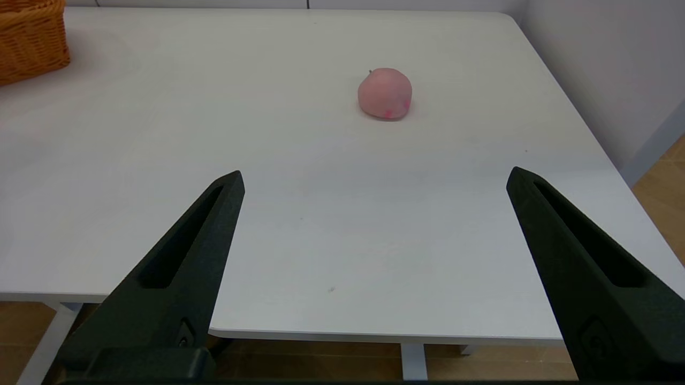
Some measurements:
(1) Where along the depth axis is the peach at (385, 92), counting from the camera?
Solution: 0.396 metres
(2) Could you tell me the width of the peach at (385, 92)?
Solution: 0.064 metres
